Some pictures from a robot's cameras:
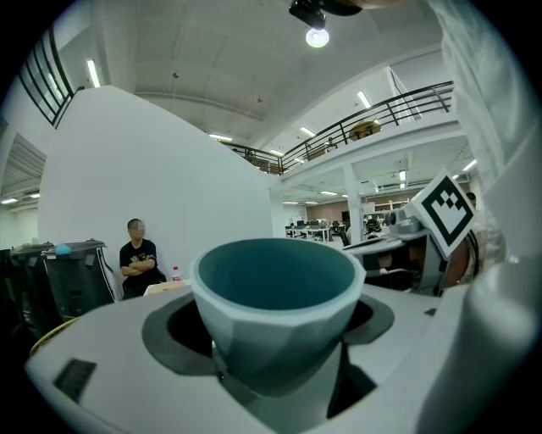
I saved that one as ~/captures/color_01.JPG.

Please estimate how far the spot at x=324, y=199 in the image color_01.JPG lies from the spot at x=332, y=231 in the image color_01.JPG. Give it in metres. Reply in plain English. Roughly 2.07 metres.
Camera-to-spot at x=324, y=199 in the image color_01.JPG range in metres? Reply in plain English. The spot at x=324, y=199 in the image color_01.JPG sits about 7.70 metres away.
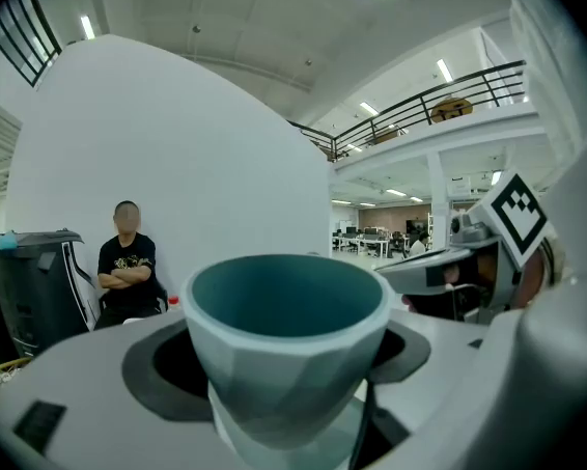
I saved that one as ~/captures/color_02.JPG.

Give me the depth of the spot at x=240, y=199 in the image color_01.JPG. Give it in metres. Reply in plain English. The depth is 2.03 metres.
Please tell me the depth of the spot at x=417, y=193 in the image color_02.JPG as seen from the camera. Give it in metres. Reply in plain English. 5.46 metres, roughly.
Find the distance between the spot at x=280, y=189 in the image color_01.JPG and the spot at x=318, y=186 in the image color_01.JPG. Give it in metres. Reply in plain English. About 1.98 metres, straight-line.
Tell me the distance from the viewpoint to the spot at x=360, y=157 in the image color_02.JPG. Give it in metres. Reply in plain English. The camera is 3.26 metres from the spot at x=360, y=157 in the image color_02.JPG.
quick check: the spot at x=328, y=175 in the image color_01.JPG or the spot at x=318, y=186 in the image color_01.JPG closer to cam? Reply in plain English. The spot at x=328, y=175 in the image color_01.JPG is in front.
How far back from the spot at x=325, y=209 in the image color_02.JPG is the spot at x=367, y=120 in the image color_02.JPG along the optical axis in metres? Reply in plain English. About 1.34 metres further away.
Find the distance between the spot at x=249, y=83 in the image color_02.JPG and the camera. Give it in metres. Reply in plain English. I'd estimate 3.94 metres.
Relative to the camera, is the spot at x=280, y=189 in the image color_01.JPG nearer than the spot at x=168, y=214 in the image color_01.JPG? no
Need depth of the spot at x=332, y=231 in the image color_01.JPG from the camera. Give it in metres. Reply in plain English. Around 7.37 metres.
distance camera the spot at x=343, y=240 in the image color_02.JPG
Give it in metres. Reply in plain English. It's 7.08 metres away.
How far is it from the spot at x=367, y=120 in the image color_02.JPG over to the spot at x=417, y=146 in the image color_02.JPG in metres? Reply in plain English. roughly 1.70 metres
